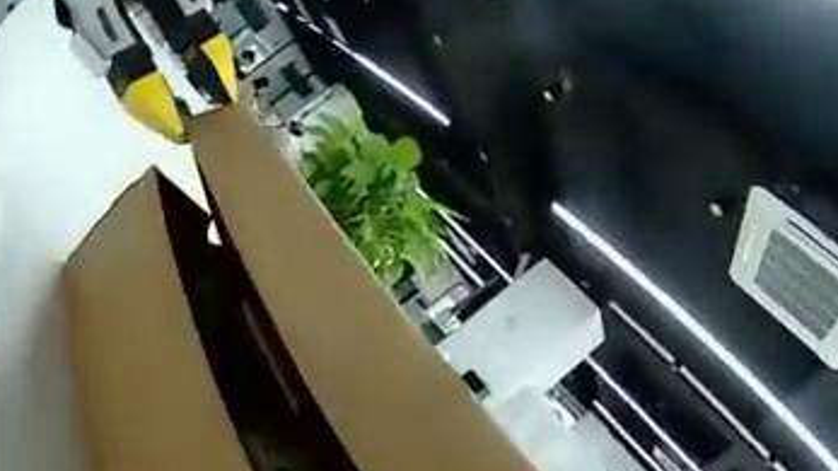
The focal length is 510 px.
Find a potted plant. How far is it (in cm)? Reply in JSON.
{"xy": [361, 172], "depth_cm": 80.3}
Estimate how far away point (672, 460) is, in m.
5.576
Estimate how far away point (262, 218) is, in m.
0.199
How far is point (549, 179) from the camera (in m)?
4.464
